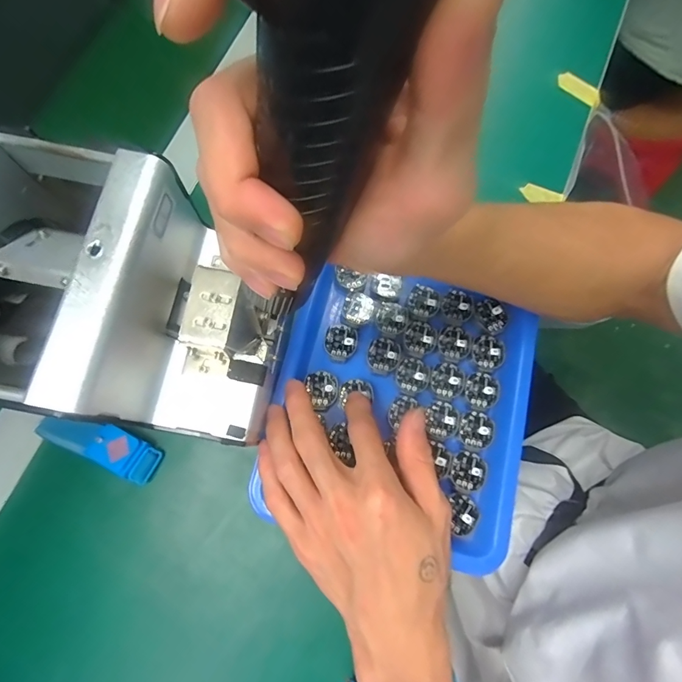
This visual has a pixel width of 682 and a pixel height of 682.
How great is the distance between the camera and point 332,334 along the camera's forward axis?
0.31 metres

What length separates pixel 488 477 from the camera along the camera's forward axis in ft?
0.94

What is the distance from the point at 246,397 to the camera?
229 millimetres

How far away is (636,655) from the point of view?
0.729 feet

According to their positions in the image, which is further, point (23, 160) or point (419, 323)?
point (419, 323)

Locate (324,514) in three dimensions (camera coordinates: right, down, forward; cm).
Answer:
(-0.9, 9.8, 23.2)

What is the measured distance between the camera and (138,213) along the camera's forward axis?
18.2cm

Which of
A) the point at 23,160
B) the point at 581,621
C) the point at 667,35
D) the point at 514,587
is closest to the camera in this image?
the point at 23,160

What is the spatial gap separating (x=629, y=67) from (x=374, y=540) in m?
0.84

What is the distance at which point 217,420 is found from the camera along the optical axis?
225mm

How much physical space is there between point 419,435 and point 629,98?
2.699ft

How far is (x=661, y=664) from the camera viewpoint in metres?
0.21

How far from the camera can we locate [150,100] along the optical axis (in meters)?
0.45

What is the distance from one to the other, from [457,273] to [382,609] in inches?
7.31

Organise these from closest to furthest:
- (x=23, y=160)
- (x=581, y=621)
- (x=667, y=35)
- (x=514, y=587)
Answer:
(x=23, y=160) → (x=581, y=621) → (x=514, y=587) → (x=667, y=35)

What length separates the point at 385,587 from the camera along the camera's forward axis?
0.22 meters

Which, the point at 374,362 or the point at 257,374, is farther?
the point at 374,362

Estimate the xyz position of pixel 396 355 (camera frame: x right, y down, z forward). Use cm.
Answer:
(4.1, 1.1, 30.7)

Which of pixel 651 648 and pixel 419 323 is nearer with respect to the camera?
pixel 651 648

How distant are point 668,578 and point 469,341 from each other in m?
0.18

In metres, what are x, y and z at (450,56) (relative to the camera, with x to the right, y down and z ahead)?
(0.022, -0.057, 0.083)

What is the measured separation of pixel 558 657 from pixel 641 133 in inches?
35.61

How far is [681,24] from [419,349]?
2.202 feet
